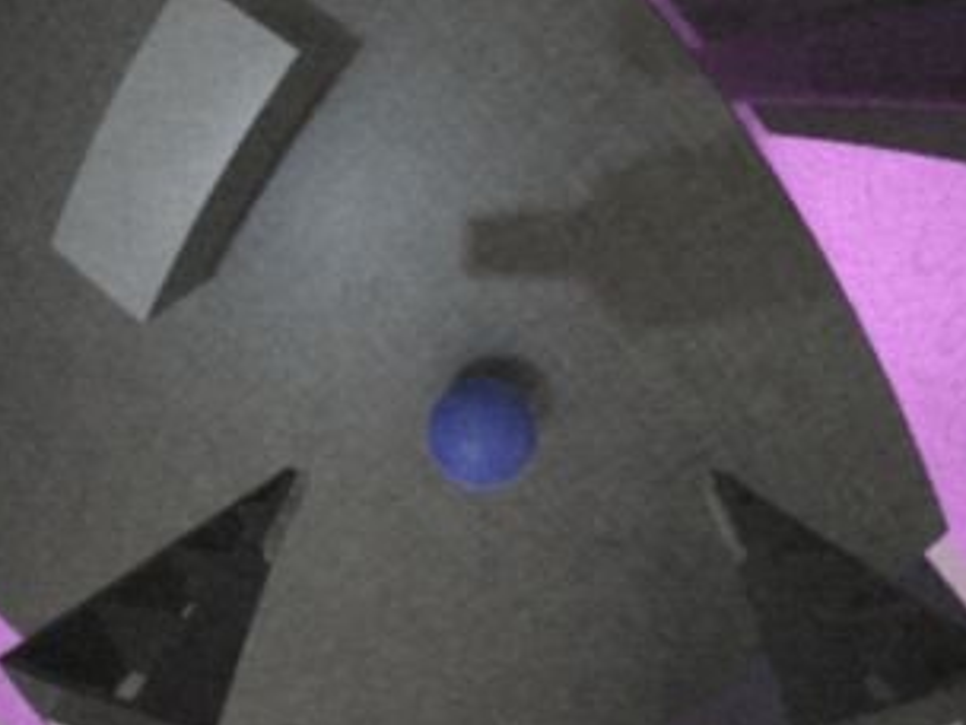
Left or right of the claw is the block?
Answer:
Left
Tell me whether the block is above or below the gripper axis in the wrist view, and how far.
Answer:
Up: 6.7 centimeters
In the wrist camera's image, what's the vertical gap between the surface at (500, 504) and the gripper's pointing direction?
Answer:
Down: 9.8 centimeters
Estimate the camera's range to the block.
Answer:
15.7 centimeters
